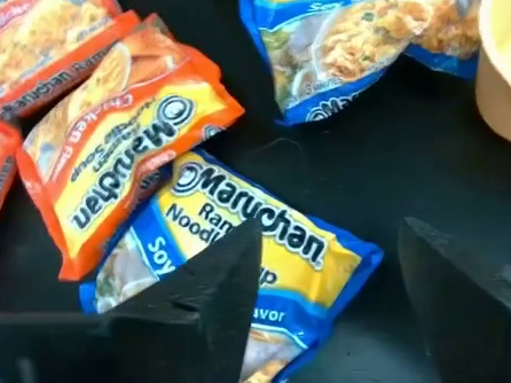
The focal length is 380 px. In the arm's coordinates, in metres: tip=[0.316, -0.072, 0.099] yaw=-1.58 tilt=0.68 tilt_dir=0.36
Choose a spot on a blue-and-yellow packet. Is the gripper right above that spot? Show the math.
Blue-and-yellow packet: at (320, 263)
Going straight down, the gripper lands at: (370, 254)
Gap right in the image ≈ -0.024 m
Gap up in the image ≈ -0.004 m
Image right, in the arm's axes = (cos(yaw), sin(yaw)) = (cos(-1.58), sin(-1.58)) = (-0.009, -1.000)
Image up, in the arm's axes = (-sin(yaw), cos(yaw)) = (1.000, -0.009)
Move = gap right × image right + gap up × image up = -0.024 × (-0.009, -1.000) + (-0.004) × (1.000, -0.009) = (-0.004, 0.024) m
Target = tip + move = (0.316, -0.072) + (-0.004, 0.024) = (0.312, -0.048) m
Distance to move = √((-0.004)² + 0.024²) = 0.024 m
Lined up (within 0.02 m)? 0.024 ≥ 0.02, so no
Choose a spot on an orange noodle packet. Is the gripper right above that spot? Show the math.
Orange noodle packet: at (151, 103)
Going straight down, the gripper lands at: (370, 254)
Gap right in the image ≈ -0.114 m
Gap up in the image ≈ 0.081 m
Image right, in the arm's axes = (cos(yaw), sin(yaw)) = (cos(-1.58), sin(-1.58)) = (-0.009, -1.000)
Image up, in the arm's axes = (-sin(yaw), cos(yaw)) = (1.000, -0.009)
Move = gap right × image right + gap up × image up = -0.114 × (-0.009, -1.000) + 0.081 × (1.000, -0.009) = (0.082, 0.113) m
Target = tip + move = (0.316, -0.072) + (0.082, 0.113) = (0.398, 0.041) m
Distance to move = √(0.082² + 0.113²) = 0.140 m
Lined up (within 0.02 m)? 0.140 ≥ 0.02, so no
